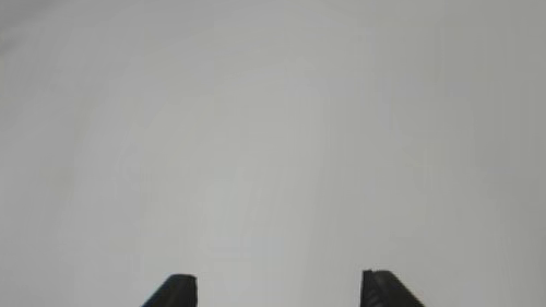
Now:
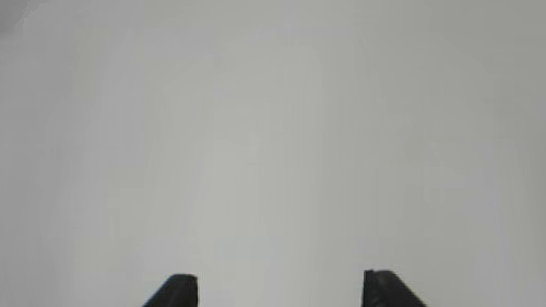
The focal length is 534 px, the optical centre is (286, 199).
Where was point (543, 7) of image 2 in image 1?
[535, 62]
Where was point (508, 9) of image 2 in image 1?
[502, 62]
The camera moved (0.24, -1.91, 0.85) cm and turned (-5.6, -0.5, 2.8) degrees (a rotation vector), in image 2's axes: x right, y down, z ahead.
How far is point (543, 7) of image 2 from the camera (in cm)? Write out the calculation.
In image 1: (535, 62)
Lens distortion: small
Corrected for the turn = (535, 62) rotated by (5.6, 0.5, -2.8) degrees = (540, -9)
Parallax in y = -9 - 7 = -16 px
Pixels from centre = -9 - 199 = -208 px
Depth = (focal length × move down - pixels from centre × move ahead) / parallax = (534 × (-1.91) - (-208) × 0.85) / (-16) = (-1019.94 - (-176.8)) / (-16) = -843.14 / (-16) = 52.7 cm
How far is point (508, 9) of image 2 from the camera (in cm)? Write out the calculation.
In image 1: (502, 62)
Lens distortion: small
Corrected for the turn = (502, 62) rotated by (5.6, 0.5, -2.8) degrees = (506, -7)
Parallax in y = -7 - 9 = -16 px
Pixels from centre = -7 - 199 = -206 px
Depth = (focal length × move down - pixels from centre × move ahead) / parallax = (534 × (-1.91) - (-206) × 0.85) / (-16) = (-1019.94 - (-175.1)) / (-16) = -844.84 / (-16) = 52.8 cm
